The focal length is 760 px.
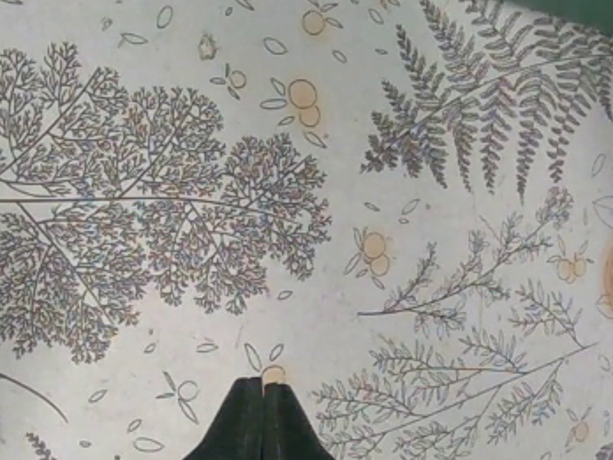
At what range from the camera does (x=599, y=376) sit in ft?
1.15

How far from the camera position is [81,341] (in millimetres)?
219

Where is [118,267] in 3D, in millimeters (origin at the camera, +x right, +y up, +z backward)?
(-56, -11, -225)

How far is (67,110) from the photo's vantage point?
216 millimetres

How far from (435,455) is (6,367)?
170 millimetres

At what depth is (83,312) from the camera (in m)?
0.22

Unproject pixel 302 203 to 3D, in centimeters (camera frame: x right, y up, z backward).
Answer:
(-0.2, 0.8, -25.9)

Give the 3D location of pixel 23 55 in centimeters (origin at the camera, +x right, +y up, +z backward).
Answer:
(-7.8, 4.7, -20.9)

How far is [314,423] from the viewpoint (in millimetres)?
264

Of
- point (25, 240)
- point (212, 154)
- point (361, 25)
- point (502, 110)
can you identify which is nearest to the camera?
point (25, 240)

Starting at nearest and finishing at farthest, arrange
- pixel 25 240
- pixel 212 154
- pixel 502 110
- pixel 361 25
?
pixel 25 240, pixel 212 154, pixel 361 25, pixel 502 110

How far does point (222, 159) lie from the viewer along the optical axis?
9.56 inches

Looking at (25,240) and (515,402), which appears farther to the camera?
(515,402)

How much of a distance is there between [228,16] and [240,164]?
4.6cm

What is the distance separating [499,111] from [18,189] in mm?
189

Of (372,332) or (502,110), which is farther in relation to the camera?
(502,110)

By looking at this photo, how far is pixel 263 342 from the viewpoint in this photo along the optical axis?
0.25 meters

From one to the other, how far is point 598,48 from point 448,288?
131mm

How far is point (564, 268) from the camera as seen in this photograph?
1.094 feet

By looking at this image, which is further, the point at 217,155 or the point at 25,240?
the point at 217,155

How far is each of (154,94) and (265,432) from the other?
0.471 ft

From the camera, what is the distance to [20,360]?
0.686 feet

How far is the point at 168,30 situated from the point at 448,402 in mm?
175
